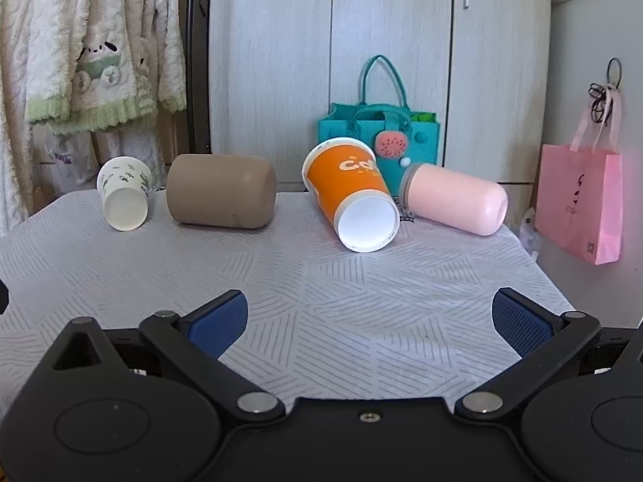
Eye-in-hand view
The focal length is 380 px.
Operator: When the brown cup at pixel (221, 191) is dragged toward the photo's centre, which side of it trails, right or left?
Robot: left
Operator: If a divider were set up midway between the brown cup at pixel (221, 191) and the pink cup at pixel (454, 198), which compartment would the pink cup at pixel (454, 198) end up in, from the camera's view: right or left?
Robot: right
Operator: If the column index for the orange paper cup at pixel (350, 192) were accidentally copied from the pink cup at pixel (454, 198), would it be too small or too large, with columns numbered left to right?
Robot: too large
